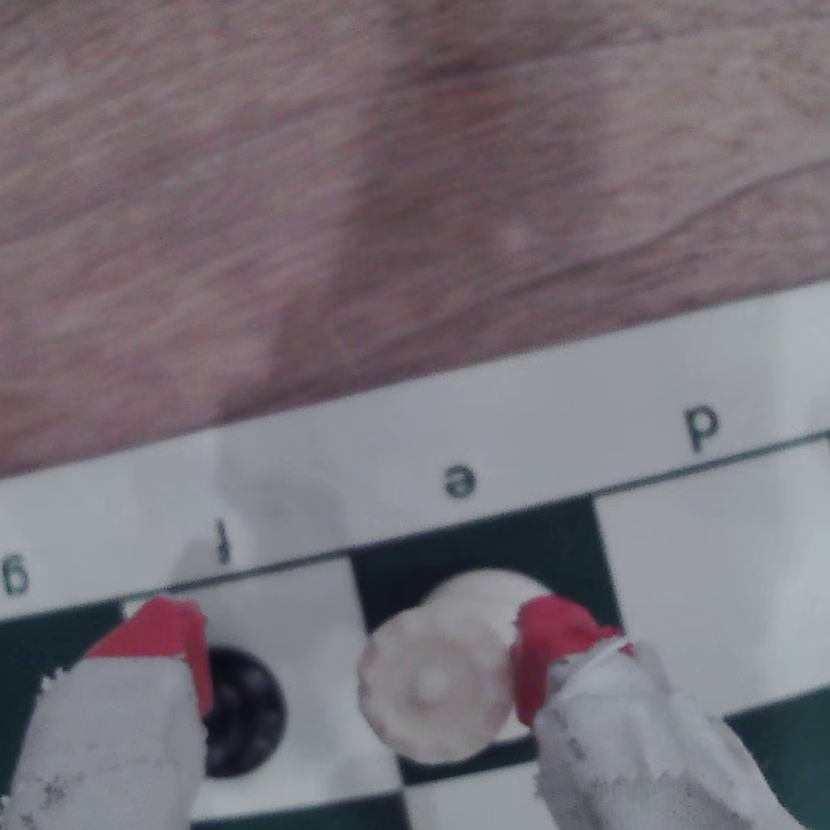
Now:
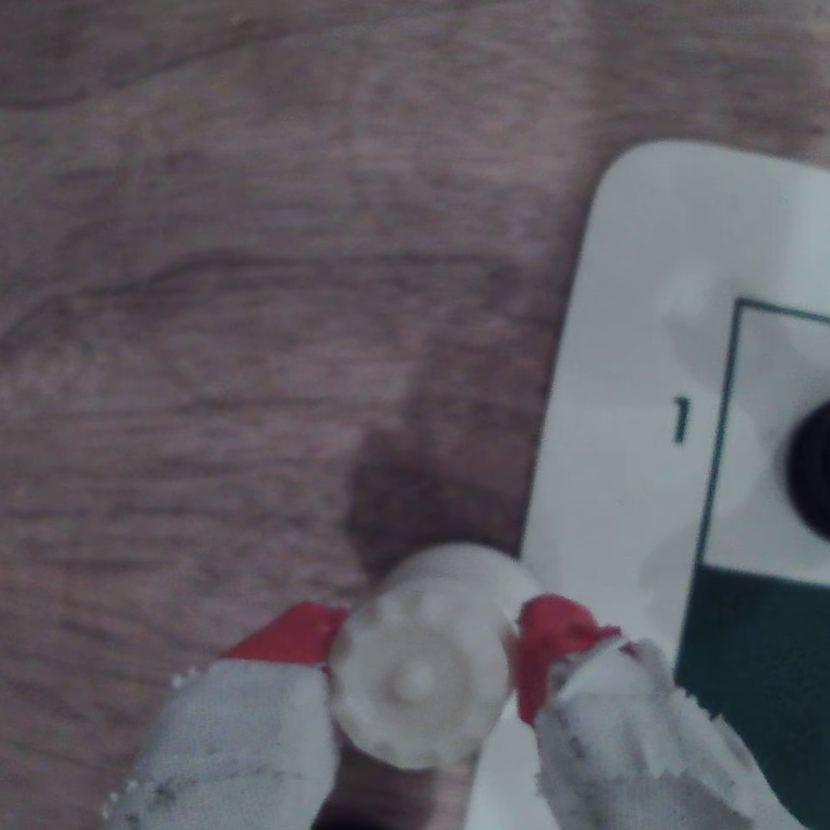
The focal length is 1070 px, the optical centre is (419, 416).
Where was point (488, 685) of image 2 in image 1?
moved
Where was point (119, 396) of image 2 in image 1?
out of view
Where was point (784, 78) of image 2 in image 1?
out of view
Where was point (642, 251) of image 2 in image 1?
out of view
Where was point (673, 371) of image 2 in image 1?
out of view
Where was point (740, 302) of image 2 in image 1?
out of view
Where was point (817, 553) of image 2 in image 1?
out of view
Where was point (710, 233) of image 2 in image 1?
out of view
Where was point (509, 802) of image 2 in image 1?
out of view
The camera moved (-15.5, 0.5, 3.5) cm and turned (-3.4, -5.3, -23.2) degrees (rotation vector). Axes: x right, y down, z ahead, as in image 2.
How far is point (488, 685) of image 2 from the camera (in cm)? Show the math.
In image 1: it moved, so can't triangulate
Estimated depth ≈ 11.0 cm
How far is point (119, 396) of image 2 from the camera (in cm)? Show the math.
In image 1: out of view, so can't triangulate
Estimated depth ≈ 15.7 cm
